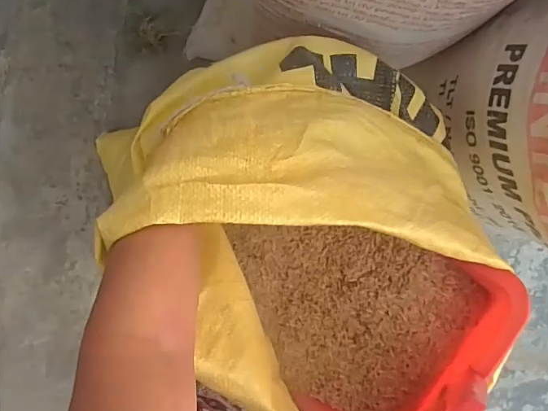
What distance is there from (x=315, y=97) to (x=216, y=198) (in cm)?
15.9

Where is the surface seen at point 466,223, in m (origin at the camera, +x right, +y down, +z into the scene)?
(0.173, 0.015, 0.428)

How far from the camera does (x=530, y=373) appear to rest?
4.097 ft

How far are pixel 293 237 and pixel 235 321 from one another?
0.471 feet

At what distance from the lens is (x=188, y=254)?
32.7 cm

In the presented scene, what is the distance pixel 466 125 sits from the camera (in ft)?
1.88

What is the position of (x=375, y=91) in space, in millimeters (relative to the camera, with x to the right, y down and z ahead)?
(103, -118, 496)

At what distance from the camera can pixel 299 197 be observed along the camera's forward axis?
1.110 ft

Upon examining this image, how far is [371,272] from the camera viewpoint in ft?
1.65

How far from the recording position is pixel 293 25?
563 millimetres

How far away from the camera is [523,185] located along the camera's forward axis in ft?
1.59

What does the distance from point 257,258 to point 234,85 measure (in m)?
0.18

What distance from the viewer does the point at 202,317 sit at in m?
0.40

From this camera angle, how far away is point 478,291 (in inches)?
19.65

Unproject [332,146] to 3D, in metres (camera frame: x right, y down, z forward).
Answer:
(0.046, -0.047, 0.394)

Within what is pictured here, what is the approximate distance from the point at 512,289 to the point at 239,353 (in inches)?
10.04
